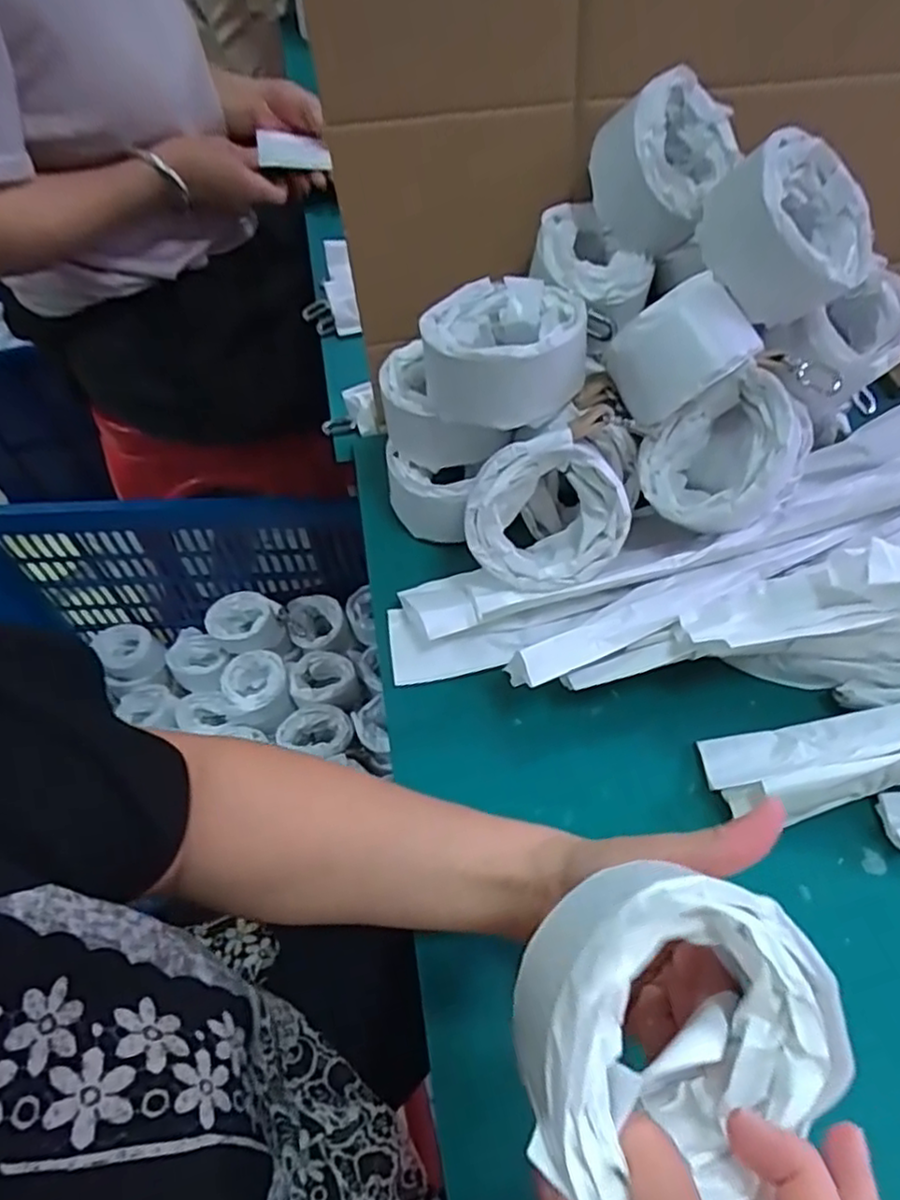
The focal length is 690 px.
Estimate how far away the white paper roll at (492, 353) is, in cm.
41.7
